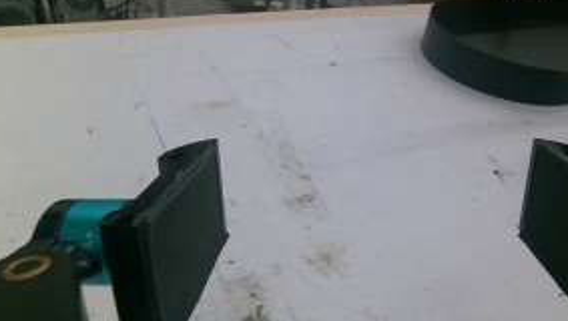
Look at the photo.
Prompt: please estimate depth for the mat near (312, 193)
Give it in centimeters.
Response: roughly 22.3 cm

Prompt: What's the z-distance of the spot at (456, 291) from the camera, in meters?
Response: roughly 0.179 m

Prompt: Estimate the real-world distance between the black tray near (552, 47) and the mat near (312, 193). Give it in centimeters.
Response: roughly 36.0 cm

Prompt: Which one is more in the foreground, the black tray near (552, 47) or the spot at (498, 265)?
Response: the spot at (498, 265)

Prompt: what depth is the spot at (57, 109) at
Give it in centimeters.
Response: roughly 27.1 cm

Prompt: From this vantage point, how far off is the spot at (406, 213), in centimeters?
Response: roughly 21.5 cm

